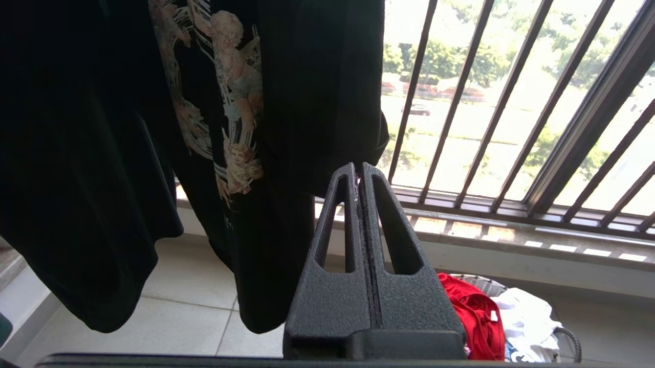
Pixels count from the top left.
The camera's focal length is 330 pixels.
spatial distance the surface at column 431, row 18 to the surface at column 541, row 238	83 cm
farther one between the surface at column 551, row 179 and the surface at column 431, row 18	the surface at column 551, row 179
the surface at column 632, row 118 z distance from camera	94 cm
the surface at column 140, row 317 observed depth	113 cm
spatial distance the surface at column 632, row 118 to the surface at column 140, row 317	163 cm
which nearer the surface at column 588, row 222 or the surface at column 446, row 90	the surface at column 446, row 90
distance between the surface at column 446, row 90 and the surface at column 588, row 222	71 cm
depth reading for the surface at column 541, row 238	115 cm
